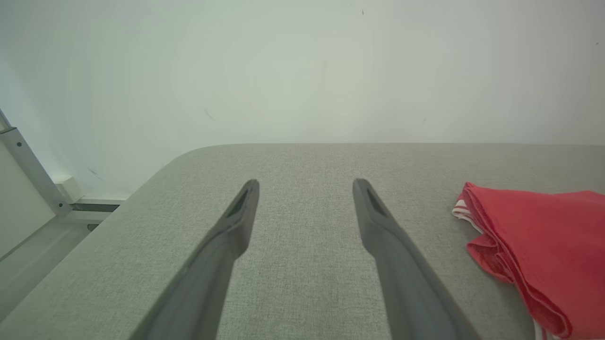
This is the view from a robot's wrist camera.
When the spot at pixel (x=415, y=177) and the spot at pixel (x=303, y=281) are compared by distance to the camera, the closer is the spot at pixel (x=303, y=281).
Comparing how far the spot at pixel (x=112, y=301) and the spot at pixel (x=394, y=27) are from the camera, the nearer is the spot at pixel (x=112, y=301).
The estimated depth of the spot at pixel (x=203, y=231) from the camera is 27.5 cm.
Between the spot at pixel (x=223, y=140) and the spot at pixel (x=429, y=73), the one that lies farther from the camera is the spot at pixel (x=223, y=140).
